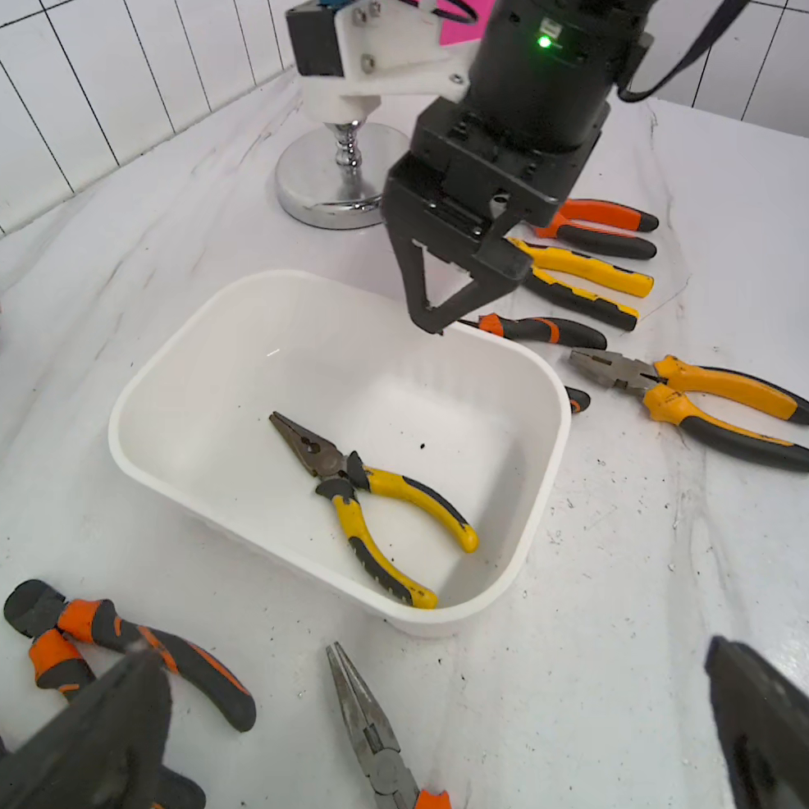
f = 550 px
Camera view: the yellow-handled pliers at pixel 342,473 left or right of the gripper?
Left
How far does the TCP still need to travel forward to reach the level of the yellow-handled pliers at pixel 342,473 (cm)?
20.9 cm
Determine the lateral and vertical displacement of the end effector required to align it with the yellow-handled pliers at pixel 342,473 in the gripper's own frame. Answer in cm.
4.9 cm to the left, 12.6 cm down
